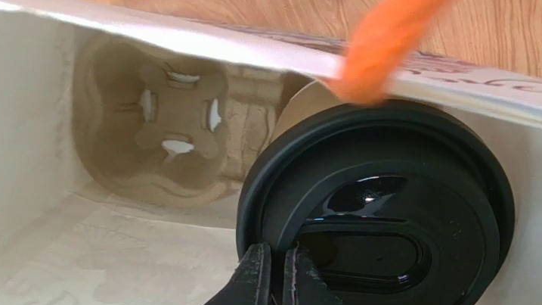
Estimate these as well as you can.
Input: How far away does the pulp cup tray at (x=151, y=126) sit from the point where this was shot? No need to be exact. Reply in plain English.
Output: Roughly 314 millimetres.
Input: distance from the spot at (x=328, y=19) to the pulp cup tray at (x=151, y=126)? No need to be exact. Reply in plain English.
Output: Around 130 millimetres, point to point.
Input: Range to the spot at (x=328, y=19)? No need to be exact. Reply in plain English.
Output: Close to 313 millimetres.
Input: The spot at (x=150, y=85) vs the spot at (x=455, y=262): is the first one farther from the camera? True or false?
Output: true
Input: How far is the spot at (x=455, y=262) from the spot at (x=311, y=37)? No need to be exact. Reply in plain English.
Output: Around 205 millimetres, point to point.
